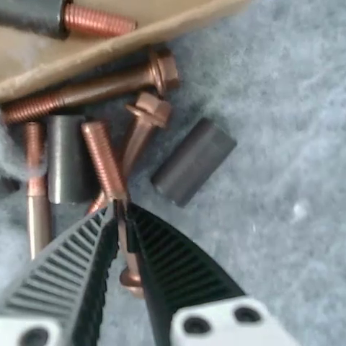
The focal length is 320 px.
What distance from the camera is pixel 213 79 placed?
0.144m

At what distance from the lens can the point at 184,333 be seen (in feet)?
0.235

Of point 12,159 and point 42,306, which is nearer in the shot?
point 42,306

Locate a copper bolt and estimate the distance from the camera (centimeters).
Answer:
(103, 155), 13.2 centimeters

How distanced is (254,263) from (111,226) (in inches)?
2.87

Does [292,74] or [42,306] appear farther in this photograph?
[292,74]

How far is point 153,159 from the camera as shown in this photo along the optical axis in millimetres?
148

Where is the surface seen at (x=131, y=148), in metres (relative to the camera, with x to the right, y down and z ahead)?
(-0.018, -0.010, 0.140)

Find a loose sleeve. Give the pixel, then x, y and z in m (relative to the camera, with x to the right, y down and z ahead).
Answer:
(194, 163), at (0.009, -0.004, 0.140)

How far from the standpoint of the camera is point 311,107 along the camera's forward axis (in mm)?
147

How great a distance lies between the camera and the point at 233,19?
14.3 cm

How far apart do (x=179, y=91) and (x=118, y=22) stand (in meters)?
0.038

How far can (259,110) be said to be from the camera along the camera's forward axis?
145mm

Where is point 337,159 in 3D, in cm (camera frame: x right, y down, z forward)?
(7.2, -0.6, 14.7)

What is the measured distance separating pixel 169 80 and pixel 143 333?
0.117 m

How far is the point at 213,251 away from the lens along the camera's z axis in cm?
15.1

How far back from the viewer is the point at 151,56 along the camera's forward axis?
0.449ft

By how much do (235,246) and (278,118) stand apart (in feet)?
0.199
